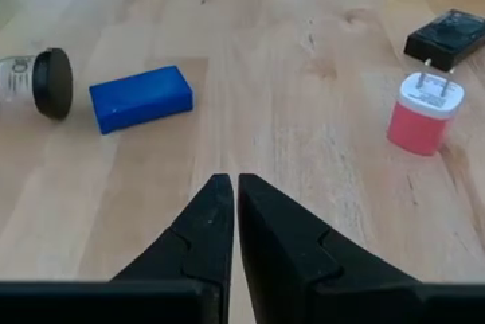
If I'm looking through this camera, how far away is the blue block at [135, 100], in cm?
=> 27.3 cm
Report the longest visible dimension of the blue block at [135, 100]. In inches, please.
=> 2.4 in
